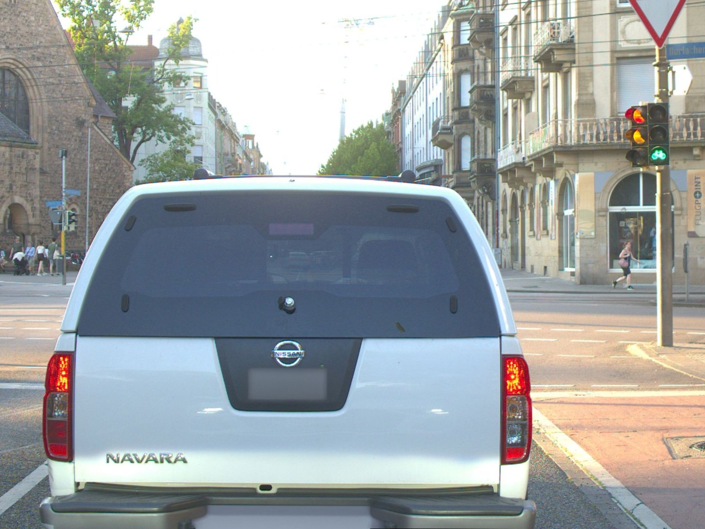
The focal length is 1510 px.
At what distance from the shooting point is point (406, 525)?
5.25m

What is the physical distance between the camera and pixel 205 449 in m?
5.26

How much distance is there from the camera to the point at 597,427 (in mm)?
12072

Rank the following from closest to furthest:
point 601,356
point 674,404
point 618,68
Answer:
point 674,404 < point 601,356 < point 618,68

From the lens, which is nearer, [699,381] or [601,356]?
[699,381]

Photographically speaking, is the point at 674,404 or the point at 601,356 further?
the point at 601,356

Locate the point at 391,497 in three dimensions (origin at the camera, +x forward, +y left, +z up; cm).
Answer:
(528, -14, -81)

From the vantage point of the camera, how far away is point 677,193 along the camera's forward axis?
61.6m

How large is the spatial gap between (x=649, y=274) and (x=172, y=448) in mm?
46448

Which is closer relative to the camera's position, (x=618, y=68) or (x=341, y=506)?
(x=341, y=506)

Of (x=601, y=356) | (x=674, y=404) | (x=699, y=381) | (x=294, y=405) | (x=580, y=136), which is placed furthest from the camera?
(x=580, y=136)

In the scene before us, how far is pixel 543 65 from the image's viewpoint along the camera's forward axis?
6205cm

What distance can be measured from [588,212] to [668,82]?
5.16 meters

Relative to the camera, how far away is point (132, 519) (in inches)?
205

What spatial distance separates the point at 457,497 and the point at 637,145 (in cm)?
4593

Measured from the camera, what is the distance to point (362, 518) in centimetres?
529

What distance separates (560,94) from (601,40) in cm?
879

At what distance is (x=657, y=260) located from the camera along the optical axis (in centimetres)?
5080

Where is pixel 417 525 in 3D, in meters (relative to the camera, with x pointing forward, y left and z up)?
(5.21, -0.22, -0.89)

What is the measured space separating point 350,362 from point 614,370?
1208 centimetres

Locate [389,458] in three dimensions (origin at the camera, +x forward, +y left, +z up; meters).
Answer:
(5.29, -0.13, -0.68)

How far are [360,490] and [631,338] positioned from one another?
679 inches

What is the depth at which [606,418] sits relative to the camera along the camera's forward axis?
12.5 metres
